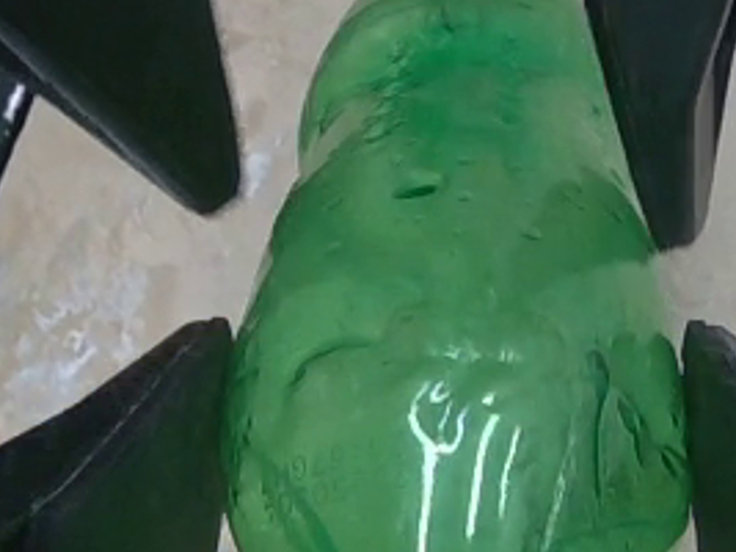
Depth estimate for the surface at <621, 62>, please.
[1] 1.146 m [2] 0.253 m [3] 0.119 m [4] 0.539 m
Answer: 3
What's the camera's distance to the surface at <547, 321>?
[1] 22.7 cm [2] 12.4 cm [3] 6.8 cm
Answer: 2
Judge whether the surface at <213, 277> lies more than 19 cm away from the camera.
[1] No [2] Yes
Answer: 2
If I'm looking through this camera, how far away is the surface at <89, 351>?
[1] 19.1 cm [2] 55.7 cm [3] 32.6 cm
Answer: 3
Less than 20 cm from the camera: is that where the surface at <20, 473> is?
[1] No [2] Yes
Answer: 2
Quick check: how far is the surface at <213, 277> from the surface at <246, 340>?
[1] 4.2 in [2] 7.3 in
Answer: 2
